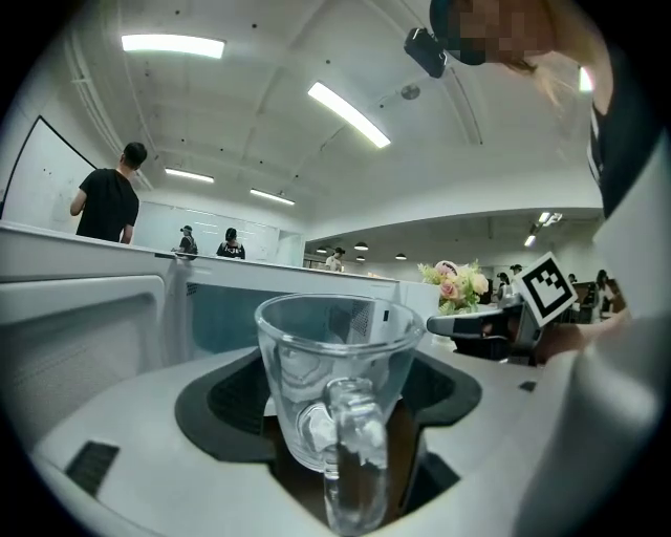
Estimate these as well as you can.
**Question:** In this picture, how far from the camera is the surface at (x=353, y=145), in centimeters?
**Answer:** It's roughly 295.9 cm from the lens.

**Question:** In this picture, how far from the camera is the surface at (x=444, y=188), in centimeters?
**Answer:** It's roughly 234.3 cm from the lens.

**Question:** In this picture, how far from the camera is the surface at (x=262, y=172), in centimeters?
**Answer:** It's roughly 391.1 cm from the lens.

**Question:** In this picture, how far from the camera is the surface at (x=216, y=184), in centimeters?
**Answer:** It's roughly 387.8 cm from the lens.

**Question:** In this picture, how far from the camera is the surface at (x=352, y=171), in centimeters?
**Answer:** It's roughly 397.7 cm from the lens.

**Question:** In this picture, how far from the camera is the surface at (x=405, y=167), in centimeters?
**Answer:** It's roughly 290.1 cm from the lens.

